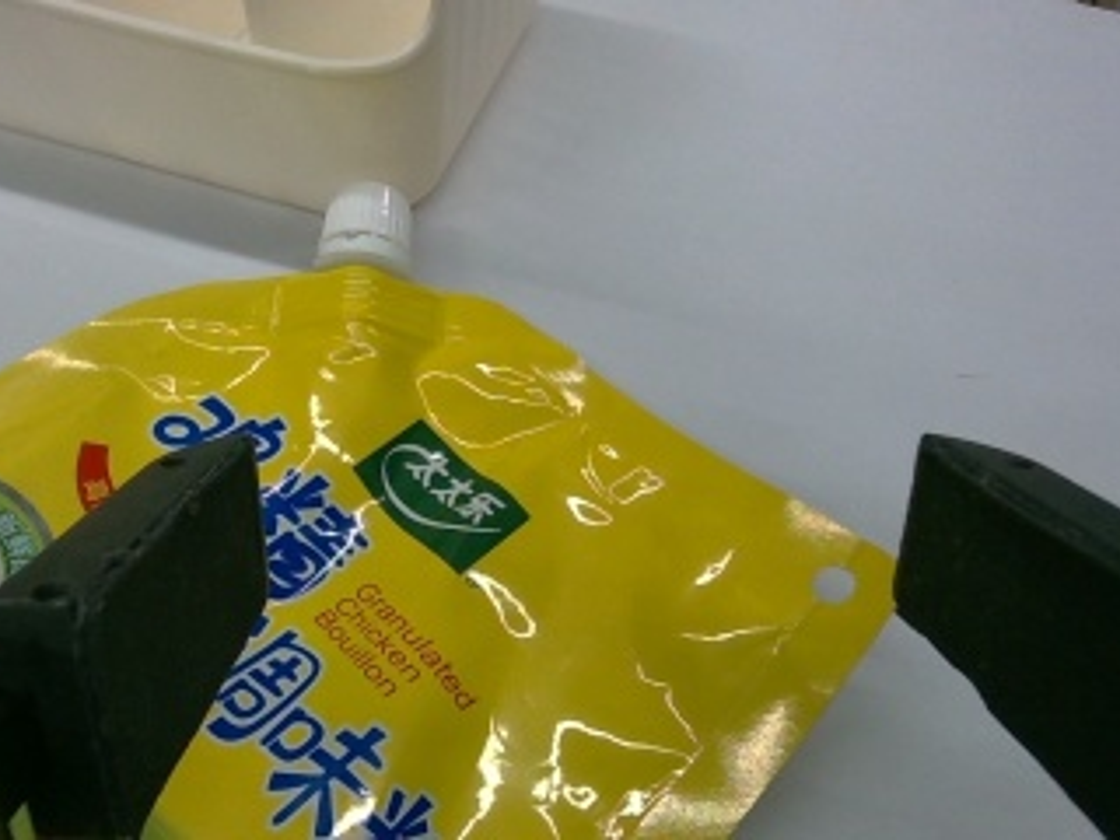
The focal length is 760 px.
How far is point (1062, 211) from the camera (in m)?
0.221
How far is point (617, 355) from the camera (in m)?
0.179
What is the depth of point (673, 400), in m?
0.173
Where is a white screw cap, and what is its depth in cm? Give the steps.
Location: (365, 225)
Endpoints: (326, 223), (410, 230)
Size in pixels = sqrt((410 - 326)**2 + (230 - 223)**2) = 84 px
Real size ~ 1.8 cm
Depth = focal length * real size / size in pixels = 760 * 1.8 / 84 = 16.3 cm
